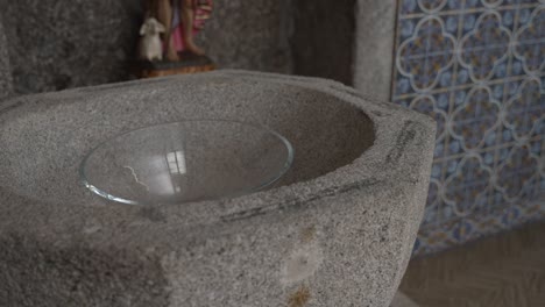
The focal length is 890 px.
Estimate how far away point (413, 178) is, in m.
1.228
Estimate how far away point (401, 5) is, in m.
2.186
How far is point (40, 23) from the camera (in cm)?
200.4
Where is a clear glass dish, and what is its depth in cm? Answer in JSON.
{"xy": [186, 162], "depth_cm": 153.3}
